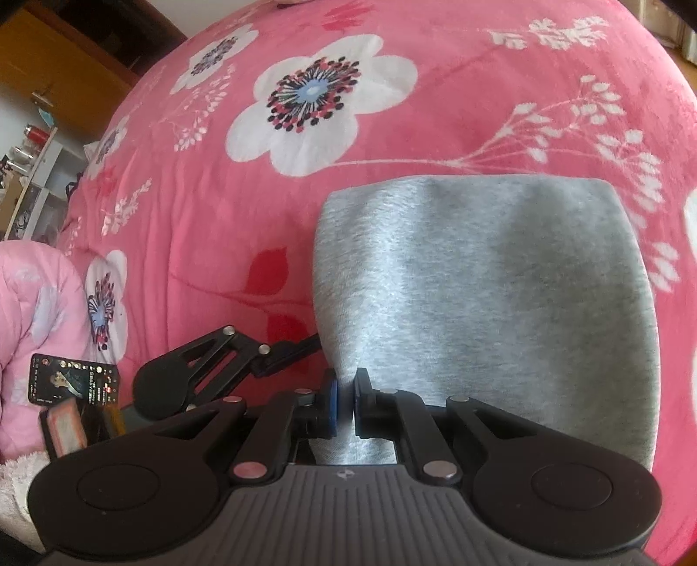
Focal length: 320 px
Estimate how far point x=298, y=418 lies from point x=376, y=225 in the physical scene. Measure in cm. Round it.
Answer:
14 cm.
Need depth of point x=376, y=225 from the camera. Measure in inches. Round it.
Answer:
8 in.
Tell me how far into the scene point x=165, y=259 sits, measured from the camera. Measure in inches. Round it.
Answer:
14 in.
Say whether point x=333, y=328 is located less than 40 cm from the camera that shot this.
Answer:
Yes.
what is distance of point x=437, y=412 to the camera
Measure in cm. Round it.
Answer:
9 cm.
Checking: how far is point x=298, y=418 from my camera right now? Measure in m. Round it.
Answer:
0.09 m.
